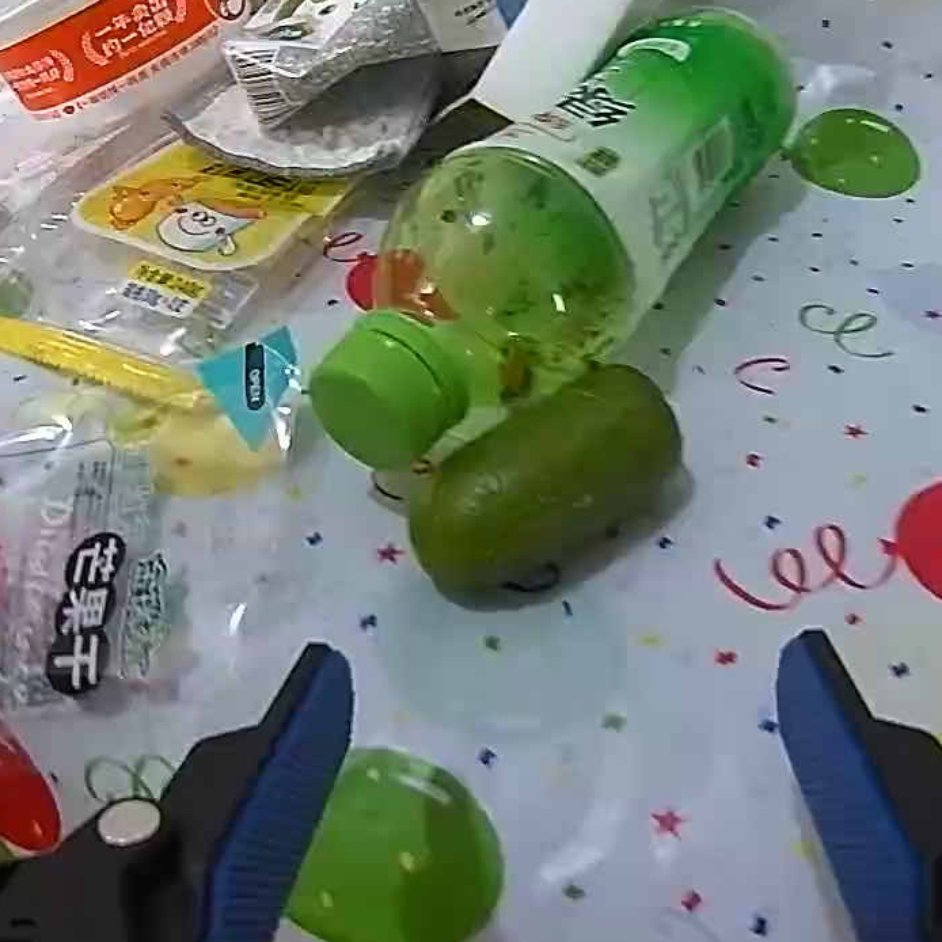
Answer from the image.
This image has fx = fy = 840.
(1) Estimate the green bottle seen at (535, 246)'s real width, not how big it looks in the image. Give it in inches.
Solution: My estimate is 2.3 in.
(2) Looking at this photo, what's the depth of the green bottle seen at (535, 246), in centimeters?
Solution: That's 18.5 cm.
